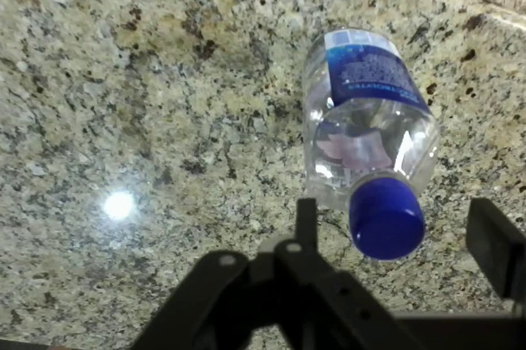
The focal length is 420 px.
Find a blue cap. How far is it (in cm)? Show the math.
Pixel: (386, 219)
Endpoints: (372, 179), (397, 258)
Span in the image = √((397 − 372)² + (258 − 179)²) = 83 px
Real span ≈ 3.4 cm
Depth = focal length × real span ÷ span in the image = 420 × 3.4 ÷ 83 = 17.2 cm
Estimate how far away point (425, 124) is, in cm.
19.4
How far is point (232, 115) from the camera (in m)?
0.330
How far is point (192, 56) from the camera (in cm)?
30.0
